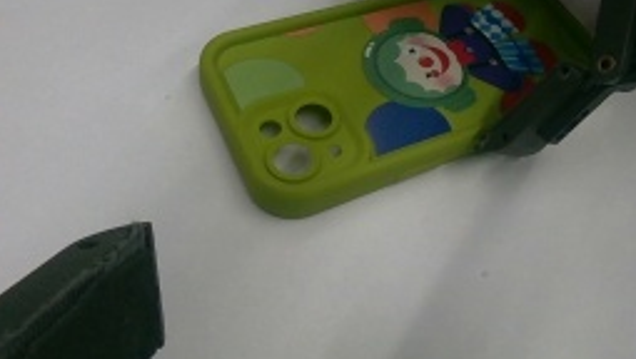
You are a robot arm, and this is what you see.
Prompt: Give me the depth of pixel <552, 138>. [inches]
Response: Approximately 6.7 in

Prompt: Camera-to-pixel <440, 105> range? [inches]
Response: Approximately 7.4 in

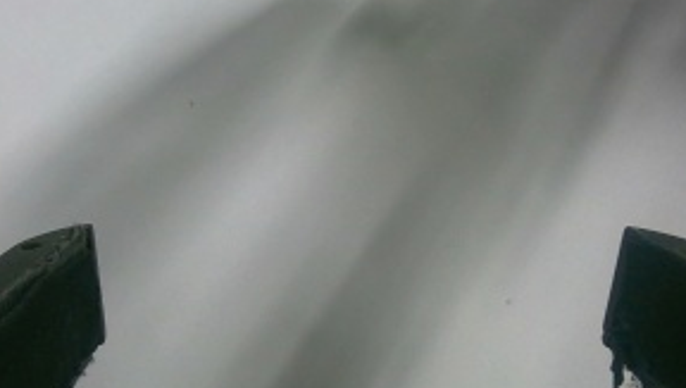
Prompt: Give me the depth of pixel <546, 165>. [inches]
Response: Approximately 7.6 in

Prompt: Camera-to-pixel <263, 108> range? [inches]
Response: Approximately 7.2 in

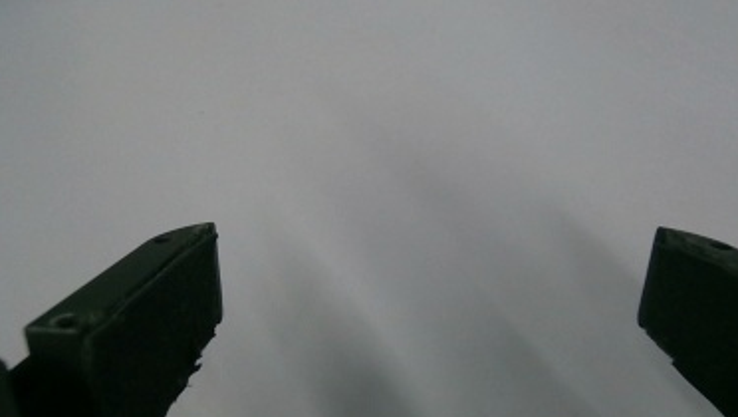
Prompt: Give me the depth of pixel <483, 82>. [inches]
Response: Approximately 7.0 in

Prompt: Camera-to-pixel <20, 306> range? [inches]
Response: Approximately 5.6 in

